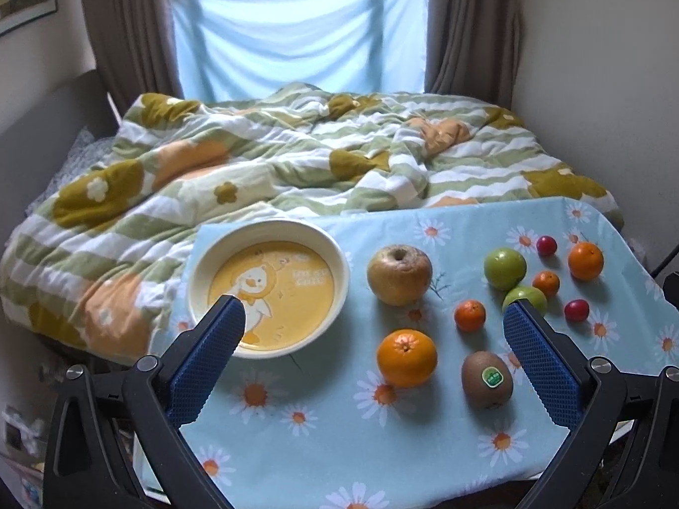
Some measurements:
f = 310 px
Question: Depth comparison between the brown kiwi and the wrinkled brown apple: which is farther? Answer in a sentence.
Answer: Of the brown kiwi and the wrinkled brown apple, the camera is farther from the wrinkled brown apple.

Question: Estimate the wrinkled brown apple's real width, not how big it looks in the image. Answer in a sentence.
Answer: Edge to edge, the wrinkled brown apple spans 69 mm.

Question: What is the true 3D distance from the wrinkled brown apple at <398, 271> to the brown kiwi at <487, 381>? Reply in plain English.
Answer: Straight-line distance, the wrinkled brown apple at <398, 271> to the brown kiwi at <487, 381>: 144 mm.

